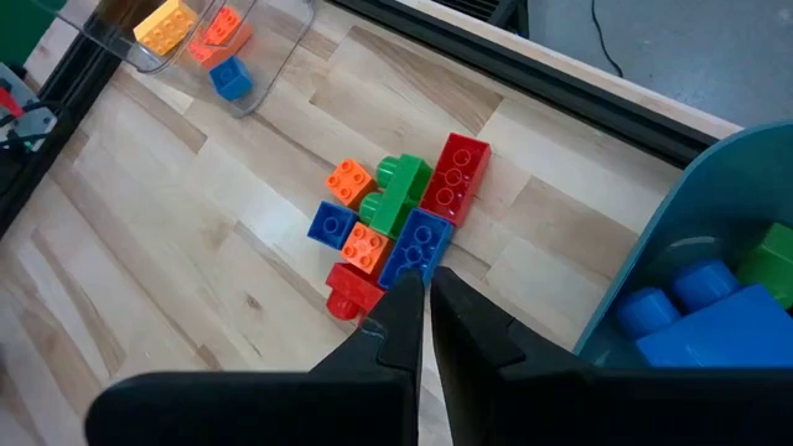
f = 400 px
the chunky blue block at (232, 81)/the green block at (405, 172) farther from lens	chunky blue block
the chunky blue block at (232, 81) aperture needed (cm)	3.5
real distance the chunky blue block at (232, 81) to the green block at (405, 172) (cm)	22.0
